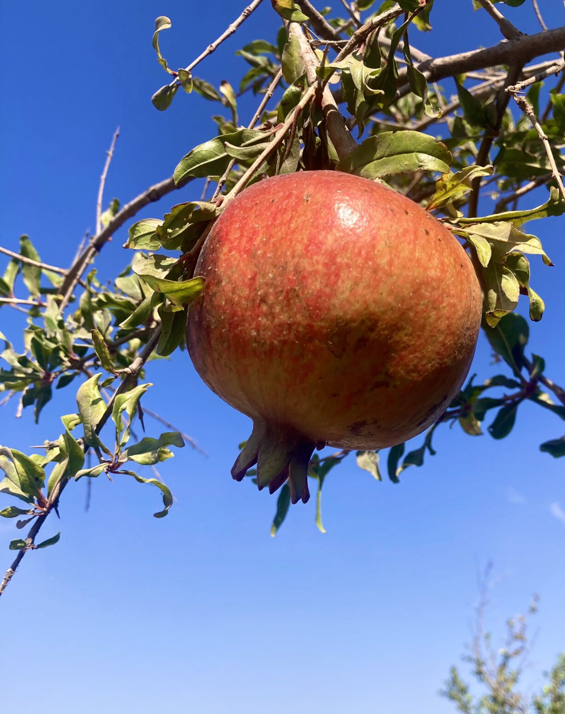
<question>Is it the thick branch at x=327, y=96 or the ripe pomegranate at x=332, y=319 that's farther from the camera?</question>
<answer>the thick branch</answer>
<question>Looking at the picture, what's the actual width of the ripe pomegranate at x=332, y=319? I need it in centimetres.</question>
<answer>about 10.6 centimetres</answer>
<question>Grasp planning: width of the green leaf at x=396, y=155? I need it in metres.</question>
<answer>about 0.015 metres</answer>
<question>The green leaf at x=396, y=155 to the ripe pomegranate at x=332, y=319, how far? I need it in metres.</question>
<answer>about 0.083 metres</answer>
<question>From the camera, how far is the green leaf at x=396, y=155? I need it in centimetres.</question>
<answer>about 30.4 centimetres</answer>
